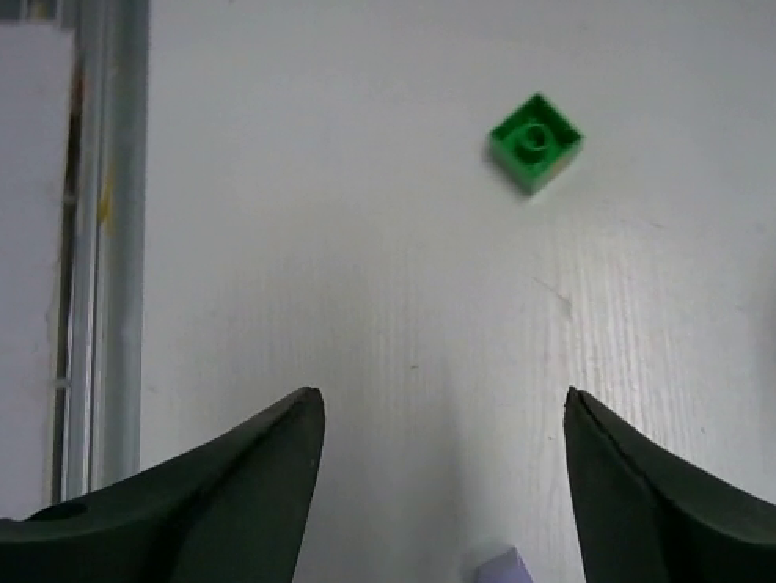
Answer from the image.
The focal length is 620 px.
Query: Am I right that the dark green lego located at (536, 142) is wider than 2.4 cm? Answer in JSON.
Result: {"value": true}
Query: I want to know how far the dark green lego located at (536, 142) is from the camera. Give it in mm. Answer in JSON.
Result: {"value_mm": 293}
